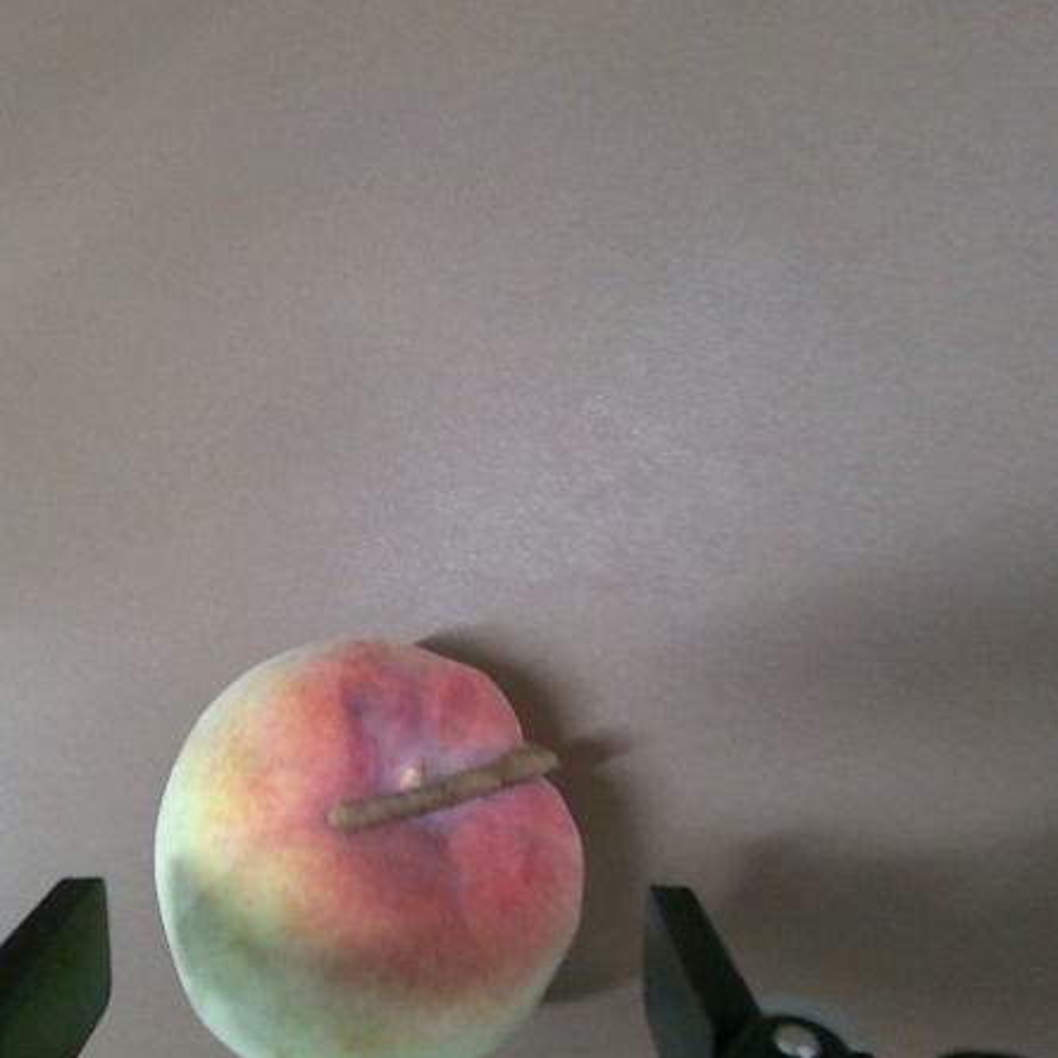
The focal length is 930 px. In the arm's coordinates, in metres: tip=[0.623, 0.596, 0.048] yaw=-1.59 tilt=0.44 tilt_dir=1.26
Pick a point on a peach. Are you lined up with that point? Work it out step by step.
Peach: pixel (361, 961)
Going straight down, the gripper lands at: (383, 906)
Offset right in the image ≈ 0.005 m (measured in the arm's xy plane; from this camera angle, the point appears left of the landing spot)
Offset up in the image ≈ -0.002 m
Image right, in the arm's axes = (cos(yaw), sin(yaw)) = (cos(-1.59), sin(-1.59)) = (-0.019, -1.000)
Image up, in the arm's axes = (-sin(yaw), cos(yaw)) = (1.000, -0.019)
Move = offset right × image right + offset up × image up = 0.005 × (-0.019, -1.000) + (-0.002) × (1.000, -0.019) = (-0.002, -0.005) m
Goal = tip + move = (0.623, 0.596) + (-0.002, -0.005) = (0.621, 0.591) m
Length of the move = √((-0.002)² + (-0.005)²) = 0.005 m
Lined up (within 0.02 m)? 0.005 < 0.02, so yes
